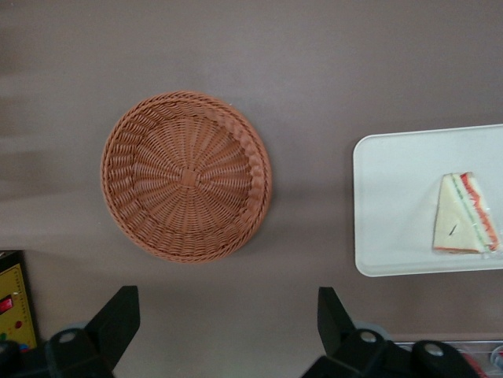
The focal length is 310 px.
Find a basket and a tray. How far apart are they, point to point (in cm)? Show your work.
Basket: pixel (185, 167), depth ≈ 54.8 cm
Tray: pixel (401, 167), depth ≈ 54.0 cm
Difference across the image ≈ 38.4 cm
Depth difference = 54.8 − 54.0 = 0.8 cm
Total distance = √(difference across the image² + depth difference²) = √(38.4² + 0.8²) = 38.4 cm
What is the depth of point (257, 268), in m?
0.595
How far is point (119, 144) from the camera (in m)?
0.516
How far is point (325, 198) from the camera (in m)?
0.560
